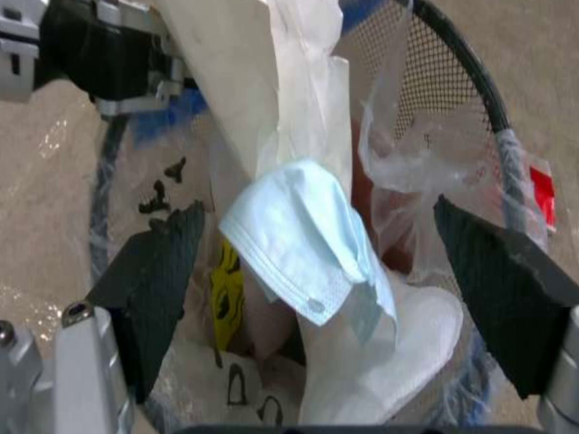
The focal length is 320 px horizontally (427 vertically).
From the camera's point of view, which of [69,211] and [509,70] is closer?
[69,211]

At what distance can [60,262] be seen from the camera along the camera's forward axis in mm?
537

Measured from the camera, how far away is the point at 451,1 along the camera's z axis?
1.02 metres

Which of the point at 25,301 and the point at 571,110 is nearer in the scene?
the point at 25,301

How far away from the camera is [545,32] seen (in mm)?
966

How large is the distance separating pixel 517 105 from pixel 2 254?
3.742 feet

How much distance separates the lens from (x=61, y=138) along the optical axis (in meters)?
0.67

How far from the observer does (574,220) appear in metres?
0.65

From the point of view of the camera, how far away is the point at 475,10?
1011mm

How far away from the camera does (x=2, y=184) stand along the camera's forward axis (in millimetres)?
601

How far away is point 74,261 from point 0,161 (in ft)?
0.83

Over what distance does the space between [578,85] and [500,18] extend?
27.5cm

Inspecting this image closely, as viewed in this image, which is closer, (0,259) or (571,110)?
(0,259)

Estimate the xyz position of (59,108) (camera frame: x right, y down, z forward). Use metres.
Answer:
(-0.505, -0.179, 0.703)

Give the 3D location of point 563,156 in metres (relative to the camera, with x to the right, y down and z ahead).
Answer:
(0.652, -0.108, 0.734)

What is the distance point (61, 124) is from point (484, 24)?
1174 mm

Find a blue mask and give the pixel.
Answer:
(296, 244)

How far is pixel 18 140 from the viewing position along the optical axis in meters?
0.65
